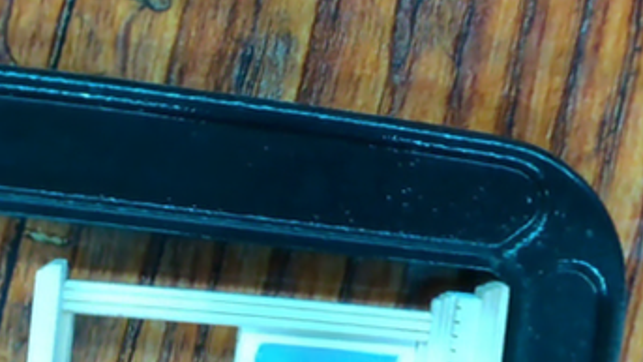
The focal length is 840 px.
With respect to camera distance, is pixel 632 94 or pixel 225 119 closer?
pixel 225 119

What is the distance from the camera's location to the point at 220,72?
282 millimetres

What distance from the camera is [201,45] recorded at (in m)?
0.281

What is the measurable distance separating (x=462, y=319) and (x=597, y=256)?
0.168 feet

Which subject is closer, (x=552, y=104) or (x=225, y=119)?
(x=225, y=119)

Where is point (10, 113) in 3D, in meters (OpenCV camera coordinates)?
(-0.097, -0.021, 0.264)

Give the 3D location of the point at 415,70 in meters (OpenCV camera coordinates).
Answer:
(0.032, -0.038, 0.289)

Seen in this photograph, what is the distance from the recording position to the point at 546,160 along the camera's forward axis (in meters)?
0.280

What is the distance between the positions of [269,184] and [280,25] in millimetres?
54

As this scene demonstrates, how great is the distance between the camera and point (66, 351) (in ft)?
0.888

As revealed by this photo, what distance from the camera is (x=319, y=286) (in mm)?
291

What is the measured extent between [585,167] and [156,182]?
14.8 centimetres

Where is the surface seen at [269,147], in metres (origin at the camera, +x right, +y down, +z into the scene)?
(-0.017, -0.011, 0.273)

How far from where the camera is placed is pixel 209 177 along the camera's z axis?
0.272 metres

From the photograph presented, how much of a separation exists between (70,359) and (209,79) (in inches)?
4.09

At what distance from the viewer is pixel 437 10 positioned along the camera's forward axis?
28.8 centimetres

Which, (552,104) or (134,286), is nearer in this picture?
(134,286)

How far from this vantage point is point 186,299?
27.1 centimetres

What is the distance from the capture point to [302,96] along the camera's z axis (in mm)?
285

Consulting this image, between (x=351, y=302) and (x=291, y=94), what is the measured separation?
0.244 ft

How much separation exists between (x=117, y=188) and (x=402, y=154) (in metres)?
0.092
